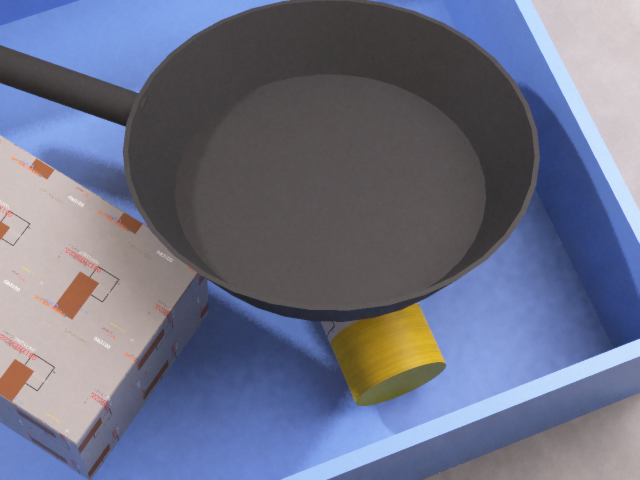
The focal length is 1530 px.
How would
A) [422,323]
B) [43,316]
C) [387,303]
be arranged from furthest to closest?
[422,323], [43,316], [387,303]

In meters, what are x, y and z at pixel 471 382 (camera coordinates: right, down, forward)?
(0.095, 0.090, 0.962)

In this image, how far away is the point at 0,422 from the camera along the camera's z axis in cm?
93.6

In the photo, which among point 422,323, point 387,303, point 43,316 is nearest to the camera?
point 387,303

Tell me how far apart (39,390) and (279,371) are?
0.17 metres

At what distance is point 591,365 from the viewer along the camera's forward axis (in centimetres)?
84.7

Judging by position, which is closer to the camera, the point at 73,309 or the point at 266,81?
the point at 73,309

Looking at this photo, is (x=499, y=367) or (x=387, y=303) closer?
(x=387, y=303)

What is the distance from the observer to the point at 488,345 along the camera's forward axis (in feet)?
3.19

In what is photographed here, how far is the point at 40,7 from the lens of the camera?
103.5 centimetres

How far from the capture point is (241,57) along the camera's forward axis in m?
0.95

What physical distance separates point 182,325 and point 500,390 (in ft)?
0.67

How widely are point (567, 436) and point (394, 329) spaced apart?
13.9 cm

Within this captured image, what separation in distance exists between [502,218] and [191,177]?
0.19 m

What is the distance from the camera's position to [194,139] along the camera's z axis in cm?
93.6

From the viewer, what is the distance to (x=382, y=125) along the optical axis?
94.4cm

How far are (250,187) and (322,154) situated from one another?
0.05 meters

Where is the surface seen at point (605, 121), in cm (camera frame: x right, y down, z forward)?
(19.4, -8.1, 103.7)

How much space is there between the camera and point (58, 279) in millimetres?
874

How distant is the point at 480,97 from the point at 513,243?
4.57 inches

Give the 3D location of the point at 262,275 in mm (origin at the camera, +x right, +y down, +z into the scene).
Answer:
(-33, 20, 872)

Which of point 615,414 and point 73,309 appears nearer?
point 73,309

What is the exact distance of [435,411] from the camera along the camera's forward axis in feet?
3.13
